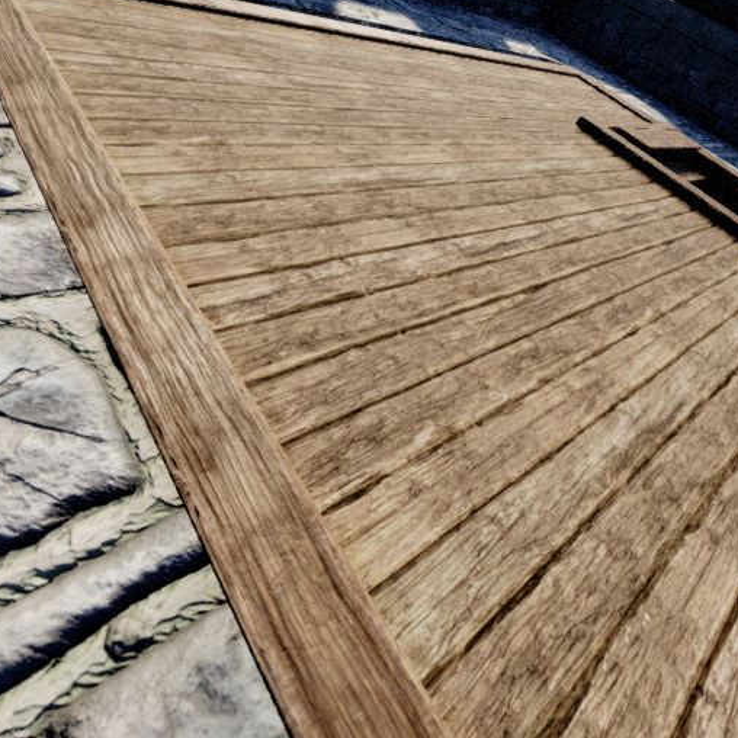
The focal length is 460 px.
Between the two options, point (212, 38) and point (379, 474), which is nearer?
point (379, 474)

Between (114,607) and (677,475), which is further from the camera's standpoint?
(677,475)

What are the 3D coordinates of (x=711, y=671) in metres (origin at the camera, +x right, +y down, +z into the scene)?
(0.80, 0.70, 1.12)

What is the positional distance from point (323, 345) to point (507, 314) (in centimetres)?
78

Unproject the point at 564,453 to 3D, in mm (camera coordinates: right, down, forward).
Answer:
(586, 248, 1396)

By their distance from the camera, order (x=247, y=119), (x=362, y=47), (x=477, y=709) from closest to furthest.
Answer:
(x=477, y=709), (x=247, y=119), (x=362, y=47)

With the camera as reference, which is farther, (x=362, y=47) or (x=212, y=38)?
(x=362, y=47)

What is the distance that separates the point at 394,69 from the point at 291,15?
0.82 m

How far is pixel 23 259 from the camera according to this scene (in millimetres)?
1220

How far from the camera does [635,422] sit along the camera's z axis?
159 centimetres

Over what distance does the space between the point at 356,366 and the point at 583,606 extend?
31.9 inches

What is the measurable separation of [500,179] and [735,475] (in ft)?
6.00

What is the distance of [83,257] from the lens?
48.7 inches

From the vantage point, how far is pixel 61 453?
966 mm

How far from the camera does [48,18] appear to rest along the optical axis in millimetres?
2079

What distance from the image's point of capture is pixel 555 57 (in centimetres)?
582

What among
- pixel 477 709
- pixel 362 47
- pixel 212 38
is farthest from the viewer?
pixel 362 47

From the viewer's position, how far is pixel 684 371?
190cm

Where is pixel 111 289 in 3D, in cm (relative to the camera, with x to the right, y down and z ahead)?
(-66, -21, 120)

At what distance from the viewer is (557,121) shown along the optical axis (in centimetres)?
378

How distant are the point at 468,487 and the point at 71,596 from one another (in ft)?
2.79

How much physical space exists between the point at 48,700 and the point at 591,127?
4656 millimetres

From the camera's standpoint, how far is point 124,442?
1017 mm
